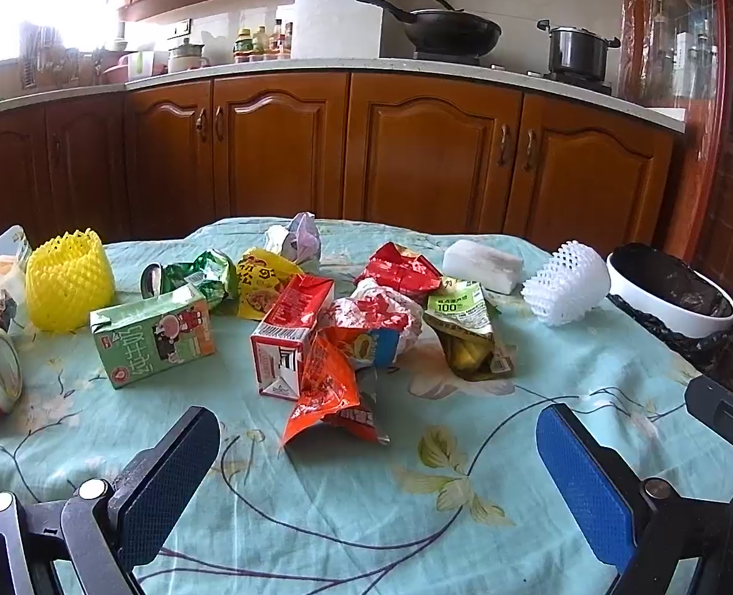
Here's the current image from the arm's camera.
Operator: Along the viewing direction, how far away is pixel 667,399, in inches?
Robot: Approx. 9.1 inches
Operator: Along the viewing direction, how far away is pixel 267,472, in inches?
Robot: Approx. 7.1 inches
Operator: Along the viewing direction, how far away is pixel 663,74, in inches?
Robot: Approx. 33.6 inches
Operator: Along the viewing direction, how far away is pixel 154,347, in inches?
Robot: Approx. 9.2 inches
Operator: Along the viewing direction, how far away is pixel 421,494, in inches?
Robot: Approx. 6.8 inches
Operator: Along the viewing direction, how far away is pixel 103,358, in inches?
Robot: Approx. 8.2 inches
